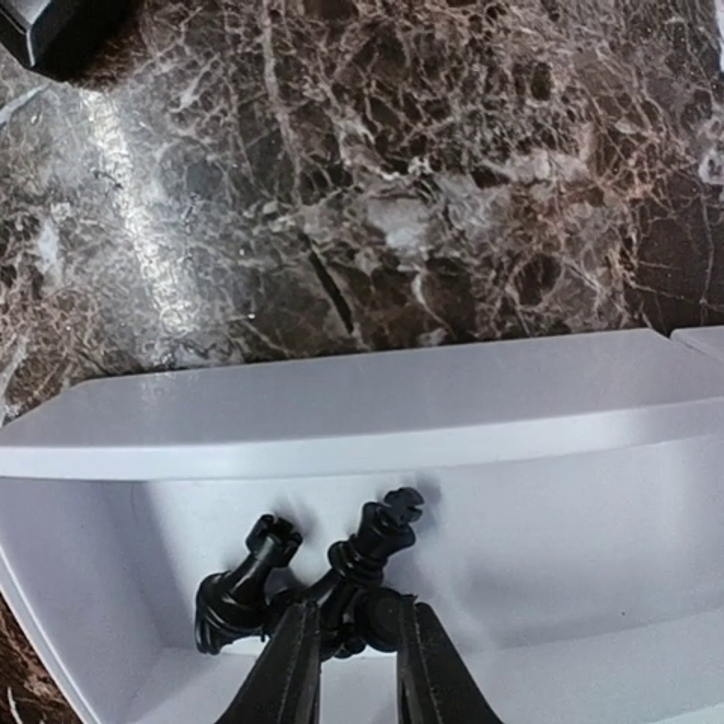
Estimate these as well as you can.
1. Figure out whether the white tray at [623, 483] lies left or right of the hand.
right
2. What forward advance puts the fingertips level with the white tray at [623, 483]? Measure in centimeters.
1.9 cm
